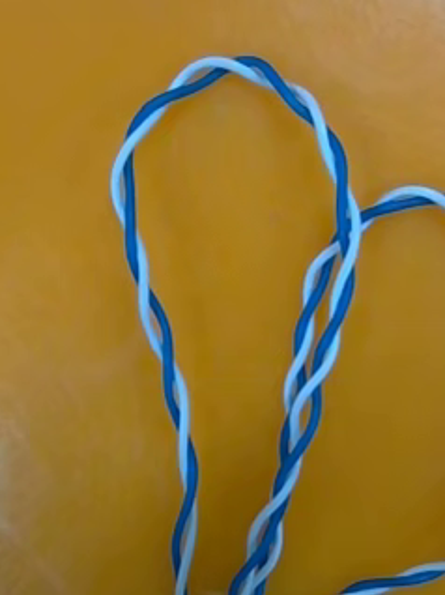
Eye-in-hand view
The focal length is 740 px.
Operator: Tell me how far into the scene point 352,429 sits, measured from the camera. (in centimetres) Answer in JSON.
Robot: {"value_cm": 9.1}
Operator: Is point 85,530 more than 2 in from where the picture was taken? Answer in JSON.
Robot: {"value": true}
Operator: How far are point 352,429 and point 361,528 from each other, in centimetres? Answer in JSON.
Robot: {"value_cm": 1.3}
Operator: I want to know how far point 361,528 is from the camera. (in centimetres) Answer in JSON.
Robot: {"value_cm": 9.2}
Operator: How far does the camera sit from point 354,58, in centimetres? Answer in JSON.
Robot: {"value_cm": 8.9}
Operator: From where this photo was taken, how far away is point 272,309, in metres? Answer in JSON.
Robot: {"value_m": 0.091}
